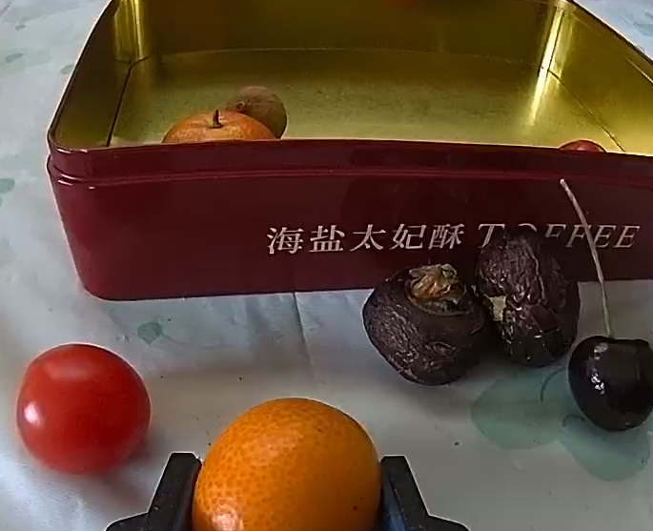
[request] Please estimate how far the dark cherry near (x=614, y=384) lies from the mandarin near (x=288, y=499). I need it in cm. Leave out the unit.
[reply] 9
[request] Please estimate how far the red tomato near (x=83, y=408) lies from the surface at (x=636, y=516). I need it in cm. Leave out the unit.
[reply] 14
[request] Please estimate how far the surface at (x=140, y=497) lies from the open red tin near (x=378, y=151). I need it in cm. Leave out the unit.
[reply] 10
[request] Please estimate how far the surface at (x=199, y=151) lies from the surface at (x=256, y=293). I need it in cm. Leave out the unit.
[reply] 5
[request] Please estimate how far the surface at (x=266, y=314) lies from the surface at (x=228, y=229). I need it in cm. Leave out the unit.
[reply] 3
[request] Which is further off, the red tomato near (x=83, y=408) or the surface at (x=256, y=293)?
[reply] surface at (x=256, y=293)
